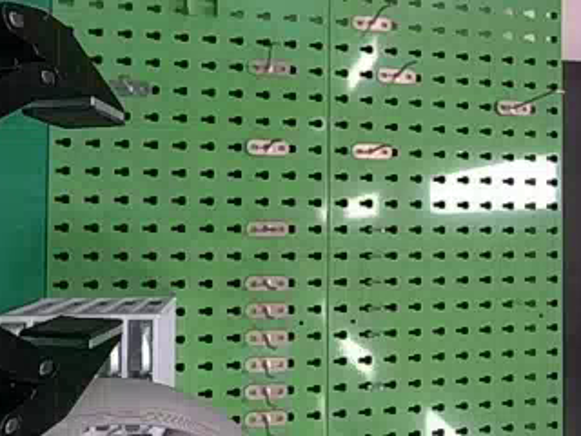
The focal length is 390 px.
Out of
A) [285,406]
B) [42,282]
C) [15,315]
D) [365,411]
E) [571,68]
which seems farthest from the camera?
[571,68]

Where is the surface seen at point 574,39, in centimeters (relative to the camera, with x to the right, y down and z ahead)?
(63.5, -40.0, 86.9)

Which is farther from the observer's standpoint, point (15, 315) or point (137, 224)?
point (137, 224)

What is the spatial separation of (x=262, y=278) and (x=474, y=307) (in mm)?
420

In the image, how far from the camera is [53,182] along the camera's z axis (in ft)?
2.19

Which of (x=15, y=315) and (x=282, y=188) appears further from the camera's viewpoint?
(x=282, y=188)

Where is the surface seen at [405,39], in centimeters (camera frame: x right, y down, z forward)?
(22.3, -34.7, 75.8)

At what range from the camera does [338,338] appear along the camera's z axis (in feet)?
2.39

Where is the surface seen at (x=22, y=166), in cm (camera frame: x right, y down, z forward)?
(-40.7, -7.9, 59.2)

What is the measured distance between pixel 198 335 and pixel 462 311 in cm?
50.2

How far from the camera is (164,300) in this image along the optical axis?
2.131 ft

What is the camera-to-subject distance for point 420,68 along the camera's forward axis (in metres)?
0.76

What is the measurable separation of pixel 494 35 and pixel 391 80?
0.24 m

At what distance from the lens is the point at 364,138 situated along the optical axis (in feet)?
2.43

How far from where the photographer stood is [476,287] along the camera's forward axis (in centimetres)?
76.4

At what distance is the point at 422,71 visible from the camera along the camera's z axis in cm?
76.0

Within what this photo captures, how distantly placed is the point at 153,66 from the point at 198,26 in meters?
0.11

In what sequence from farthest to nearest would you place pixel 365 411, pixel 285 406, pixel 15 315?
pixel 365 411
pixel 285 406
pixel 15 315

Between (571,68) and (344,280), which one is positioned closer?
(344,280)

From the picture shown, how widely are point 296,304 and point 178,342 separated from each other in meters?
0.22

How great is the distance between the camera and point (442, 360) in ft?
2.47

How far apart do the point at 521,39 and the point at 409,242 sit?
48.1 centimetres

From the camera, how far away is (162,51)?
69.5cm
